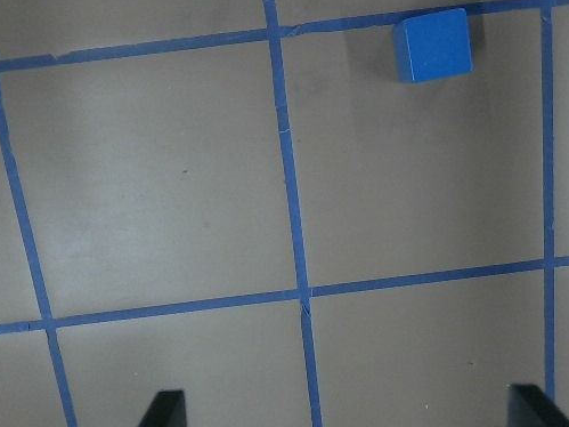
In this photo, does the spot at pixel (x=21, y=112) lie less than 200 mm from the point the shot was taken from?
no

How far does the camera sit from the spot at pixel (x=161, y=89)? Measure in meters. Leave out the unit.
0.467

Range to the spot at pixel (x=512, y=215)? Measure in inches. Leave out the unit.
19.4

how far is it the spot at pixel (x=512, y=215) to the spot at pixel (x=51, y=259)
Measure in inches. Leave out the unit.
17.1

